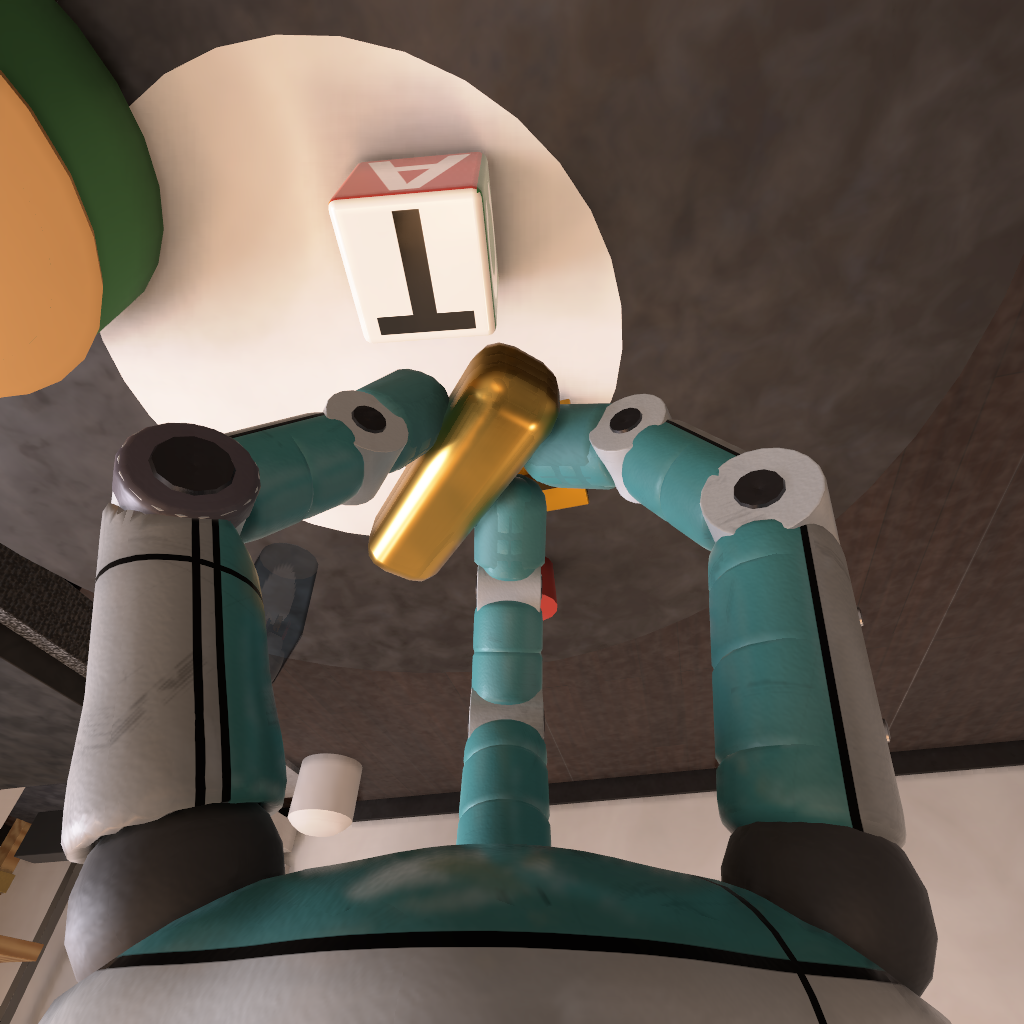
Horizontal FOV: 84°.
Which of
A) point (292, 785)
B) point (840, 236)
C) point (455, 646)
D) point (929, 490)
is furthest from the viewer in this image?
point (292, 785)

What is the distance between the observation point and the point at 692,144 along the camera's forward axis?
14.72 inches

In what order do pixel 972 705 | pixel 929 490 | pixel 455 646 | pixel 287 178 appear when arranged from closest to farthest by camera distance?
1. pixel 287 178
2. pixel 455 646
3. pixel 929 490
4. pixel 972 705

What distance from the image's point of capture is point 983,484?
1316 mm

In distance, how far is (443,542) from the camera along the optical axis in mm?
119

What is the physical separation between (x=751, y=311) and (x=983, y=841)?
8.771 ft

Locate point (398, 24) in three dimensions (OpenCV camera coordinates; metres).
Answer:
(-0.067, -0.288, 0.332)

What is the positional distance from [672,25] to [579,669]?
1777 millimetres

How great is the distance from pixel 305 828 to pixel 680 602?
2200 millimetres

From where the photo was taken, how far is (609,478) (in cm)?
9.8

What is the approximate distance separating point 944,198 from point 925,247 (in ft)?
0.109

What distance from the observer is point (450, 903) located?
0.032m

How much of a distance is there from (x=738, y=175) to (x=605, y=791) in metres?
2.626

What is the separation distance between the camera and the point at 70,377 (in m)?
0.498

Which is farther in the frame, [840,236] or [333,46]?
[840,236]

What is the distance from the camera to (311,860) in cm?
265.4

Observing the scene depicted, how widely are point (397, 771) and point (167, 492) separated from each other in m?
2.763

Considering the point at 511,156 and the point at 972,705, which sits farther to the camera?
the point at 972,705

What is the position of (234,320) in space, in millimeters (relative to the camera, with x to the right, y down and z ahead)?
(-227, -157, 460)

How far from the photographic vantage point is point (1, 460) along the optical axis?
1.849 feet

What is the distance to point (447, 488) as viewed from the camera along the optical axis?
107mm

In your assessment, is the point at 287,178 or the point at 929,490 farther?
the point at 929,490

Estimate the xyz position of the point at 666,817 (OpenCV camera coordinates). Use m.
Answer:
(0.665, 1.315, 2.417)
